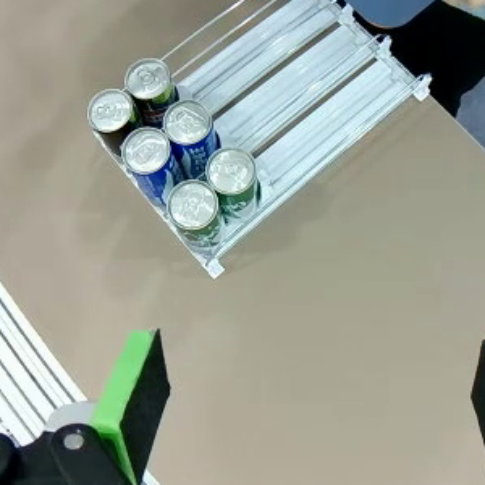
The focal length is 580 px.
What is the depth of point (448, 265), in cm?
71.3
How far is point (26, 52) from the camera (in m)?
0.764
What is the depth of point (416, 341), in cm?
68.4
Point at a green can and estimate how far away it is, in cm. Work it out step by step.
Location: (231, 172)
Opposite edges: (212, 188), (258, 179)
Span in pixels = √((258 - 212)² + (188 - 179)²) = 47 px
Physical span ≈ 4.7 cm
Depth = focal length × physical span / span in pixels = 580 × 4.7 / 47 = 58.0 cm
